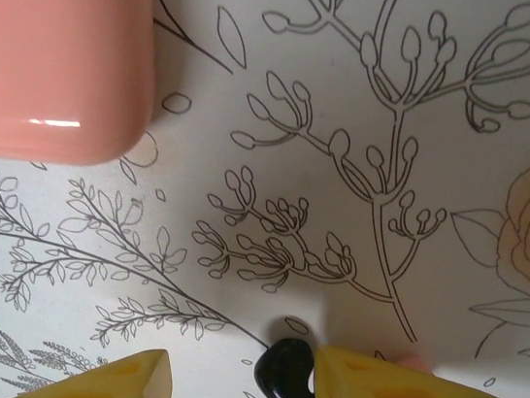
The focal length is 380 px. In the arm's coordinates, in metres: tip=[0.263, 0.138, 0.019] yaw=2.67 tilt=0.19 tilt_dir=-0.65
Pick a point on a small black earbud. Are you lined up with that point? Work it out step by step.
Small black earbud: at (285, 377)
Where the gripper would land: (249, 337)
Gap right in the image ≈ 0.011 m
Gap up in the image ≈ -0.004 m
Image right, in the arm's axes = (cos(yaw), sin(yaw)) = (cos(2.67), sin(2.67)) = (-0.891, 0.454)
Image up, in the arm's axes = (-sin(yaw), cos(yaw)) = (-0.454, -0.891)
Move = gap right × image right + gap up × image up = 0.011 × (-0.891, 0.454) + (-0.004) × (-0.454, -0.891) = (-0.008, 0.009) m
Goal = tip + move = (0.263, 0.138) + (-0.008, 0.009) = (0.255, 0.147) m
Distance to move = √((-0.008)² + 0.009²) = 0.012 m
Lined up (within 0.02 m)? 0.012 < 0.02, so yes
